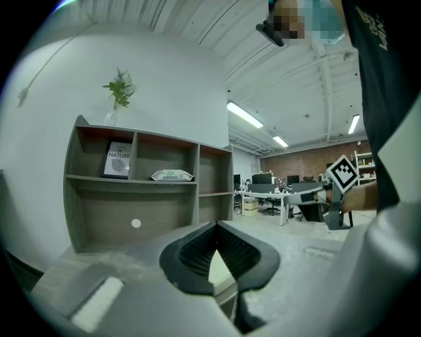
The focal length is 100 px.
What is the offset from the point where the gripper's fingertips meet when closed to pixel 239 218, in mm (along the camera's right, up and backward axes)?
(769, -1440, -2744)

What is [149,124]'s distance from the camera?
49.6 cm

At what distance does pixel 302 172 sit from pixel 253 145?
2.92m

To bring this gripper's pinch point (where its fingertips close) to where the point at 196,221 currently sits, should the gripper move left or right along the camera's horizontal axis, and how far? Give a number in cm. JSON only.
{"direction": "left", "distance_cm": 9.6}

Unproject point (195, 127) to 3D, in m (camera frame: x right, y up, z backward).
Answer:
(-0.138, 0.317, -0.679)

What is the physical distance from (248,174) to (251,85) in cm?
385.9

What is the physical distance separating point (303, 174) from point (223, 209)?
5463mm

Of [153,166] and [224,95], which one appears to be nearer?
[153,166]

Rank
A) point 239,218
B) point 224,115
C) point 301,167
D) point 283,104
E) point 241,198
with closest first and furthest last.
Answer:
point 224,115
point 283,104
point 239,218
point 241,198
point 301,167

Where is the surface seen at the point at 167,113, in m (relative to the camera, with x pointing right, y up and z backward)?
(-0.308, 0.379, -0.566)

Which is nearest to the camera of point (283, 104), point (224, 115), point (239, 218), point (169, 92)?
point (169, 92)

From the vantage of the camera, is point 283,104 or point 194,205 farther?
point 283,104

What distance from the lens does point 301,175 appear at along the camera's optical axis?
402.1 centimetres

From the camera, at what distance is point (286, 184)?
7.622 feet

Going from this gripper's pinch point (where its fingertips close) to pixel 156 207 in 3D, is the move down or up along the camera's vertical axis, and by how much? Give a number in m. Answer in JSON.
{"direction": "down", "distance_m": 0.147}

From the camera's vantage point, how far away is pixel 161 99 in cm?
54.4

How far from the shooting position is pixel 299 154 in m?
4.10

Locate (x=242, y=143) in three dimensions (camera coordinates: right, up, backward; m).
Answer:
(1.271, 1.243, -4.261)

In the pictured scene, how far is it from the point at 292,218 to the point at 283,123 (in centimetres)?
299.6

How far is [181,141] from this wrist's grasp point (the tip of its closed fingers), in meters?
0.46

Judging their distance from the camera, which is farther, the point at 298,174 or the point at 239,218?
the point at 298,174

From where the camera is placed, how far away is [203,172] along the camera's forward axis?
0.68m

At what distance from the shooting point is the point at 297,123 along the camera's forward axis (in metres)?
2.54

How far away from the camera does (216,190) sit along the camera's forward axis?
2.365 feet

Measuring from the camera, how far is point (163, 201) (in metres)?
0.51

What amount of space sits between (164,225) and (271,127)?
3.87m

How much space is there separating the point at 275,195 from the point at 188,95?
8.533ft
